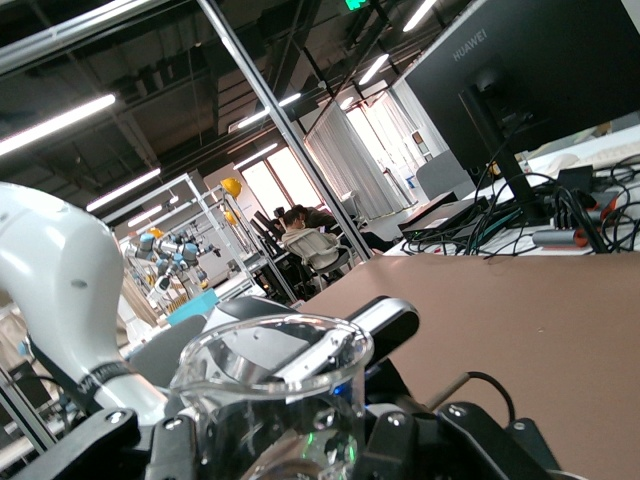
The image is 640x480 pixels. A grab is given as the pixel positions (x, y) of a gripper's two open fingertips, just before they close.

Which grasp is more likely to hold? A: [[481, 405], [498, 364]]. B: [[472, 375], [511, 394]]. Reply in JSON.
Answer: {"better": "A", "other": "finger_hits_object"}

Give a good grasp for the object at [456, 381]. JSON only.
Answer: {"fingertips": [[481, 401], [493, 368]]}

